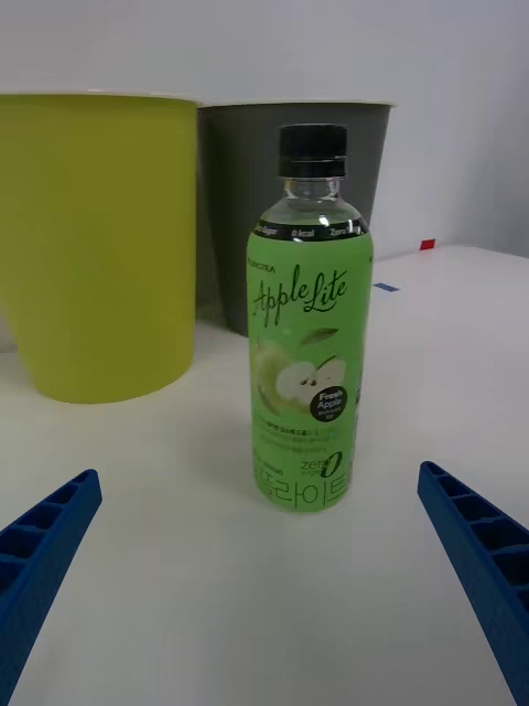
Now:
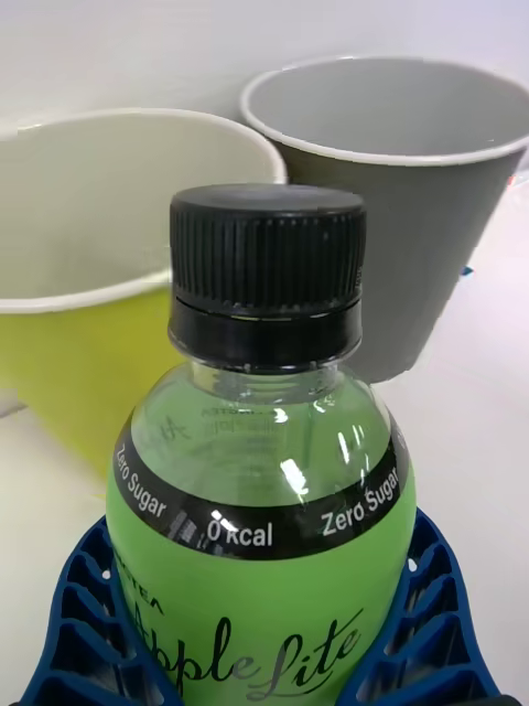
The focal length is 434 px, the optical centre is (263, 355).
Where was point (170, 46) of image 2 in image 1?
[146, 81]
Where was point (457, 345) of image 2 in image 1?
[383, 324]
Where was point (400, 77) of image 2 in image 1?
hidden
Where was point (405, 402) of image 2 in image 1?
hidden
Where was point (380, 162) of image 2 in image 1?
[272, 103]
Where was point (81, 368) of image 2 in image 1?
[41, 179]
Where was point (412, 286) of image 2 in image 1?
hidden
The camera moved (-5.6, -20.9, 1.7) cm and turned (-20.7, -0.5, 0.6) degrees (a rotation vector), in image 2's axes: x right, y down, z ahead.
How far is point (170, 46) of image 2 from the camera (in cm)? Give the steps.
Same point in image 1: (146, 81)
Lens distortion: small
With the camera's turn undone = (146, 81) rotated by (20.7, 0.5, -0.6) degrees = (99, -217)
Shift in y = -217 − 46 = -263 px
Pixels from centre = -217 − 355 = -572 px
Depth = (focal length × move down − pixels from centre × move ahead) ÷ shift = (434 × (-20.9) − (-572) × 1.7) ÷ (-263) = (-9070.6 − (-972.4)) ÷ (-263) = -8098.2 ÷ (-263) = 30.8 cm
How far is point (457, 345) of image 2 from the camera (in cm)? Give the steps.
Same point in image 1: (383, 324)
Lens distortion: small
With the camera's turn undone = (383, 324) rotated by (20.7, 0.5, -0.6) degrees = (398, 153)
Shift in y = 153 − 345 = -192 px
Pixels from centre = 153 − 355 = -202 px
Depth = (focal length × move down − pixels from centre × move ahead) ÷ shift = (434 × (-20.9) − (-202) × 1.7) ÷ (-192) = (-9070.6 − (-343.4)) ÷ (-192) = -8727.2 ÷ (-192) = 45.5 cm
